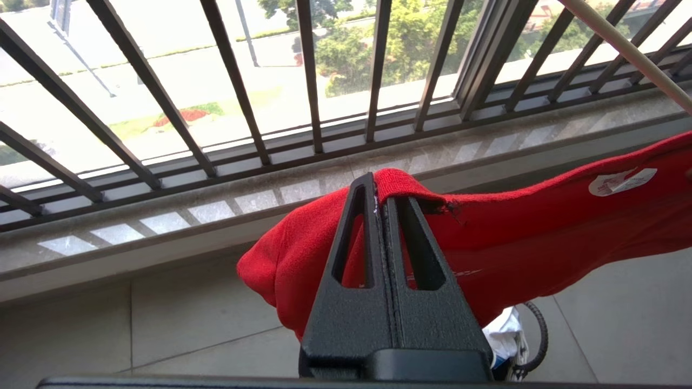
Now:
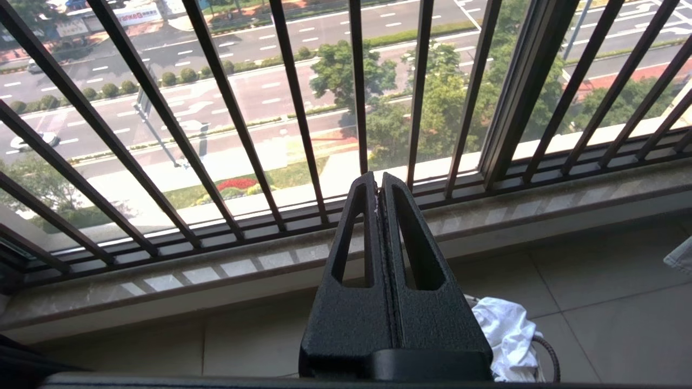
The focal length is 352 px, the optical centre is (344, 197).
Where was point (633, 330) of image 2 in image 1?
[602, 270]
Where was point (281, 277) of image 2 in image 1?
[216, 233]
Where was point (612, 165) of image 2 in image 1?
[604, 90]
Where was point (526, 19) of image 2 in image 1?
out of view
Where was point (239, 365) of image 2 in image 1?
[176, 333]
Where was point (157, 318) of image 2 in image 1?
[64, 287]
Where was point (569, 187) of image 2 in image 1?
[553, 117]
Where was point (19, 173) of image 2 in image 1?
out of view
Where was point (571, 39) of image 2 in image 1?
out of view
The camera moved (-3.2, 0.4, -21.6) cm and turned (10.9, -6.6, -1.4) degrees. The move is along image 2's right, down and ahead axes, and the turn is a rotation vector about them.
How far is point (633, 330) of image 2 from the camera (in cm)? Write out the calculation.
In image 1: (602, 270)
Lens distortion: small
With the camera's turn undone = (602, 270) rotated by (-10.9, 6.6, 1.4) degrees = (688, 364)
Parallax in x = 688 − 633 = 55 px
Pixels from centre = 688 − 344 = 344 px
Depth = (focal length × move right − pixels from centre × move ahead) ÷ parallax = (352 × (-3.2) − 344 × (-21.6)) ÷ 55 = (-1126.4 − (-7430.4)) ÷ 55 = 6304 ÷ 55 = 114.6 cm
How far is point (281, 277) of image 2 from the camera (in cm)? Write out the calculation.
In image 1: (216, 233)
Lens distortion: small
With the camera's turn undone = (216, 233) rotated by (-10.9, 6.6, 1.4) degrees = (255, 298)
Parallax in x = 255 − 281 = -26 px
Pixels from centre = 255 − 344 = -89 px
Depth = (focal length × move right − pixels from centre × move ahead) ÷ parallax = (352 × (-3.2) − (-89) × (-21.6)) ÷ (-26) = (-1126.4 − 1922.4) ÷ (-26) = -3048.8 ÷ (-26) = 117.3 cm
